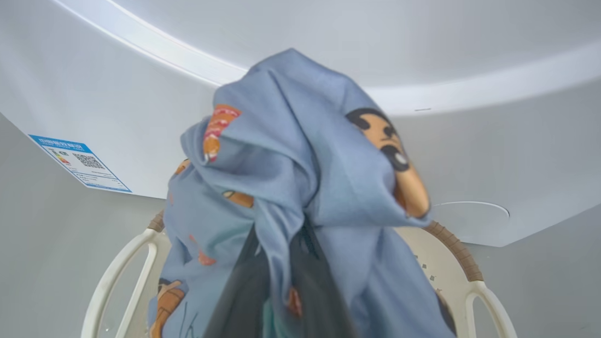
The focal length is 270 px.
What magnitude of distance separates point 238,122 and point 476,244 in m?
0.409

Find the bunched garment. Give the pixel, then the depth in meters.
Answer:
(294, 162), 0.082 meters

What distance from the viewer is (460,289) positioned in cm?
22.5

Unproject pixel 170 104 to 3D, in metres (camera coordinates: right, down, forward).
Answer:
(-0.097, -0.048, 0.195)

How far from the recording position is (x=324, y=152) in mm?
79

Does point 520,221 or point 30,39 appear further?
point 520,221

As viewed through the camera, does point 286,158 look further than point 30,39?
No

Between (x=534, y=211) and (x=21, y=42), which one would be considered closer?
(x=21, y=42)

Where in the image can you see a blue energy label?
(79, 164)

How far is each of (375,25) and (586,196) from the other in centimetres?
26.1

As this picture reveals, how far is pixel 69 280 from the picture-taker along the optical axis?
0.305m

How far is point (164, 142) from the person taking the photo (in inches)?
9.37

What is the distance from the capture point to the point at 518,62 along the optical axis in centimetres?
15.8

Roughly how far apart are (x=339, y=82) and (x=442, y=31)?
4.19 inches

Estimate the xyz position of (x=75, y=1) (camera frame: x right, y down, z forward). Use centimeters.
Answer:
(-12.7, -9.5, 14.0)

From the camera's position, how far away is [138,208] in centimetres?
35.9

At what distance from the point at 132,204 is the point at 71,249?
0.090m

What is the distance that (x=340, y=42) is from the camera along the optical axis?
6.47 inches

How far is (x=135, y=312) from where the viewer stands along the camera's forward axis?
0.206m
